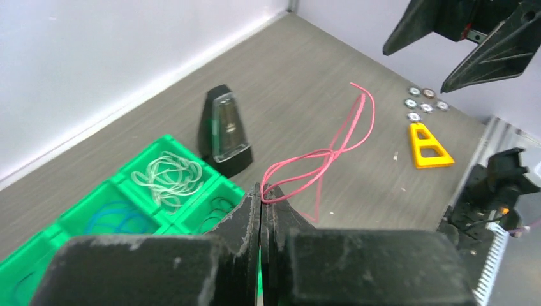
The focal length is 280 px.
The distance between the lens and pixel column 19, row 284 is 44.5 centimetres.
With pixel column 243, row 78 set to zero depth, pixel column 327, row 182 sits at -14.6 centimetres.
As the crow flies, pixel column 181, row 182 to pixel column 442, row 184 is 59.3 centimetres.
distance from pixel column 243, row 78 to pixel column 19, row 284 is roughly 62.4 centimetres
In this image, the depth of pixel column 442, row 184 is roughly 64.3 centimetres.
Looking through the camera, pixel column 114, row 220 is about 52.1 centimetres away.
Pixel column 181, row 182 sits 57.1 centimetres from the camera.
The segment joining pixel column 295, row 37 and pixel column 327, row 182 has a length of 51.5 centimetres.
